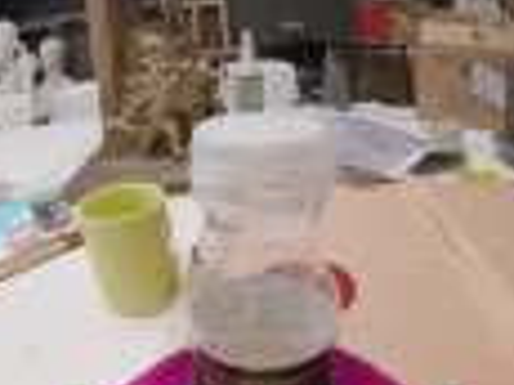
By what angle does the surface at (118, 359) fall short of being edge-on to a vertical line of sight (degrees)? 90 degrees
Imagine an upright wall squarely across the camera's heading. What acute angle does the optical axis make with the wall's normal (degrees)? 23 degrees
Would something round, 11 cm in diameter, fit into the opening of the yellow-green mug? no
